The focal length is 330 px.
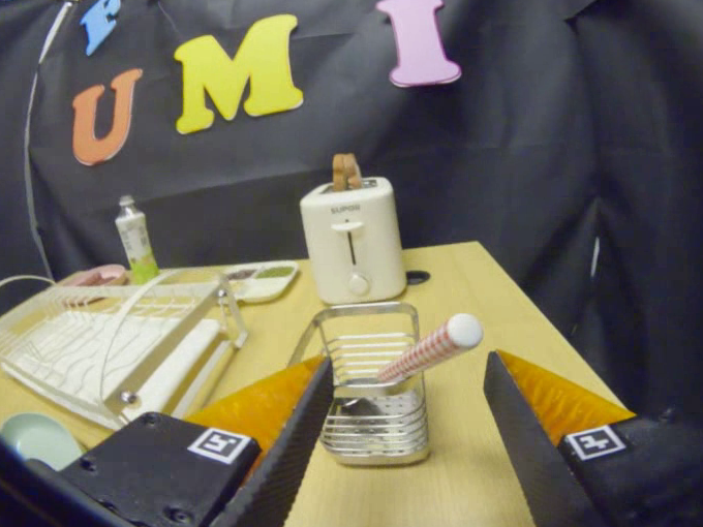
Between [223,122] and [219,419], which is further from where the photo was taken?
[223,122]

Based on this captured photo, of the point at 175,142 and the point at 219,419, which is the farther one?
the point at 175,142

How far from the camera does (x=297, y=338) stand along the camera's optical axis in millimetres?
397

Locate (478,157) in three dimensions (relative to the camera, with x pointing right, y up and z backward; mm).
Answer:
(283, 275, -682)

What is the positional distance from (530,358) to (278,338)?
11.29 inches

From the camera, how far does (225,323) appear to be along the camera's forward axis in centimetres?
42.9

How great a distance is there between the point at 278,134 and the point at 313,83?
0.160 metres

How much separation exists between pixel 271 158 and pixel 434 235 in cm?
43.1

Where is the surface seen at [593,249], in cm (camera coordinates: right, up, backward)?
(63.7, 2.7, -71.6)

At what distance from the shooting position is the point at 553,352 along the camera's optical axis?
0.262 meters

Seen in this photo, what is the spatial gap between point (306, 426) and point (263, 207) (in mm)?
705

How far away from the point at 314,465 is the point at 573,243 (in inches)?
32.49

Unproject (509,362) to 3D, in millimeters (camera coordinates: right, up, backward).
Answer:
(66, -52, -128)

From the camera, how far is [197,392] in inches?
11.54

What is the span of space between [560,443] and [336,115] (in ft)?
2.480

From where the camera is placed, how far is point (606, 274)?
0.665 m

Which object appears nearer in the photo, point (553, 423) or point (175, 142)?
point (553, 423)

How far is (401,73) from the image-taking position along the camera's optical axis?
62.7cm

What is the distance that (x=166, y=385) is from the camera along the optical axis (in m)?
0.299

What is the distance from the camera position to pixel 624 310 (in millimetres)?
588

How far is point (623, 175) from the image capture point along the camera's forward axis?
1.747 feet
